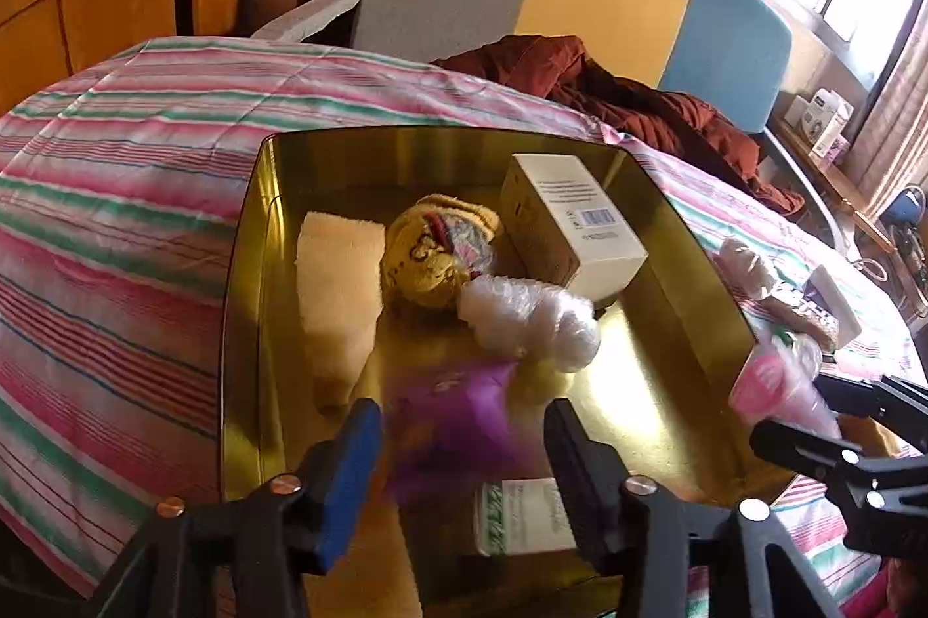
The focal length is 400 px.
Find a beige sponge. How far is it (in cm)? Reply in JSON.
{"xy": [338, 300], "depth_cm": 15.2}
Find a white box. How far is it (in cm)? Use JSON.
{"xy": [575, 229], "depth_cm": 21.6}
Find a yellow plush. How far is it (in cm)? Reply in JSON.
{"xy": [438, 261], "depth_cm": 19.0}
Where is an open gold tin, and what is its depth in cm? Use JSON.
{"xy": [248, 300], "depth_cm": 17.8}
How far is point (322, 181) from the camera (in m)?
0.26
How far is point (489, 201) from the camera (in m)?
0.29
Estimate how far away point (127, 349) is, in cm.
16.9
